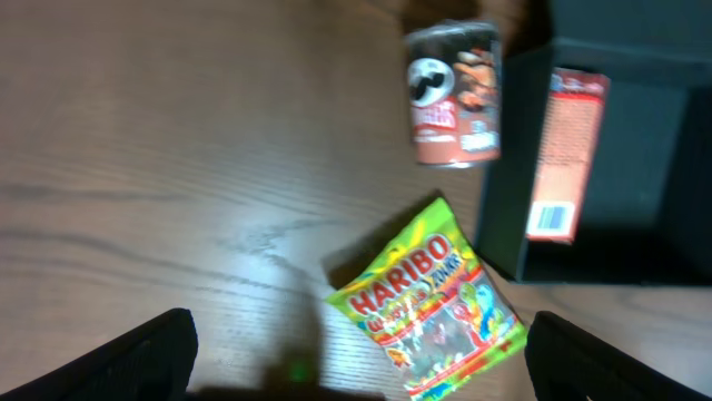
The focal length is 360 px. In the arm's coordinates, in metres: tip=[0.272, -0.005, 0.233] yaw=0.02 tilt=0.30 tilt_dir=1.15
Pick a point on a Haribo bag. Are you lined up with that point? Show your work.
Haribo bag: pixel (428, 306)
Going straight down, the gripper lands at: (322, 188)
Error right in the picture ≈ 0.098 m
Error up in the picture ≈ -0.109 m
Picture right, in the arm's axes = (cos(yaw), sin(yaw)) = (cos(0.02), sin(0.02)) = (1.000, 0.020)
Picture up, in the arm's axes = (-sin(yaw), cos(yaw)) = (-0.020, 1.000)
Move = error right * picture right + error up * picture up = 0.098 * (1.000, 0.020) + (-0.109) * (-0.020, 1.000) = (0.100, -0.107) m
New position = tip + move = (0.272, -0.005) + (0.100, -0.107) = (0.372, -0.112) m
Length of the move = sqrt(0.100^2 + (-0.107)^2) = 0.146 m
Lined up (within 0.02 m)? 0.146 >= 0.02, so no
